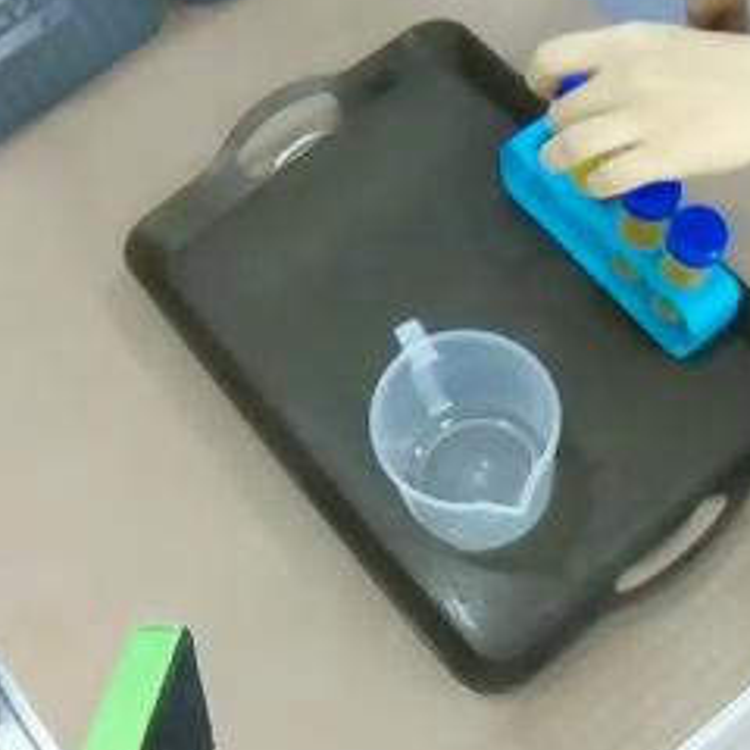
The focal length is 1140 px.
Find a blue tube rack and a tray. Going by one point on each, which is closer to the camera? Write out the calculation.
Blue tube rack: pixel (685, 317), depth ~ 65.1 cm
Tray: pixel (351, 214), depth ~ 75.0 cm
Depths: 65.1 < 75.0
Answer: blue tube rack
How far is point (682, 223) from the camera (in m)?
0.602
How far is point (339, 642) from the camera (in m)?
0.636
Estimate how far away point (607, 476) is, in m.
0.665
